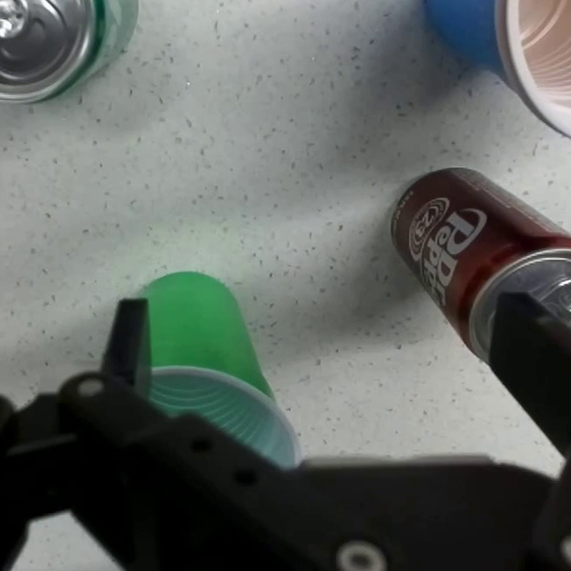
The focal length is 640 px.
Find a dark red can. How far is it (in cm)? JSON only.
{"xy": [476, 238], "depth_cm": 25.2}
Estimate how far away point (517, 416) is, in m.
0.378
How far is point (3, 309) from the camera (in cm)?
35.5
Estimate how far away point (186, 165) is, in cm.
32.1
